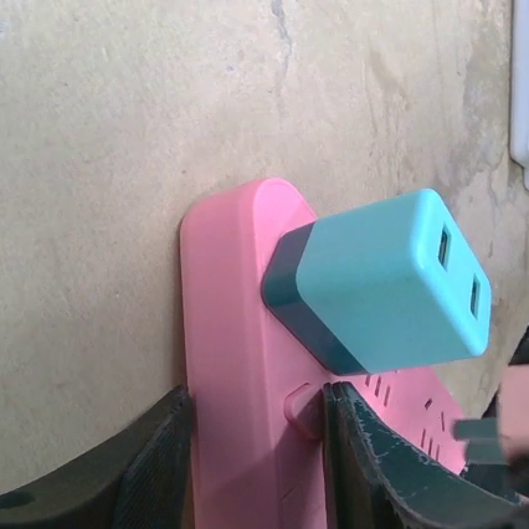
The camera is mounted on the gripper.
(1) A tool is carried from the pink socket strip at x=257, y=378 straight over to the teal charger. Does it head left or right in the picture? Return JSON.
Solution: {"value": "right"}
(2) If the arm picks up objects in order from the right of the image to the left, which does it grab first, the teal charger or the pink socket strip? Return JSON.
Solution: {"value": "the teal charger"}
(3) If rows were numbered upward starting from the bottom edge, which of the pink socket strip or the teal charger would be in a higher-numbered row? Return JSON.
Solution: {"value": "the teal charger"}
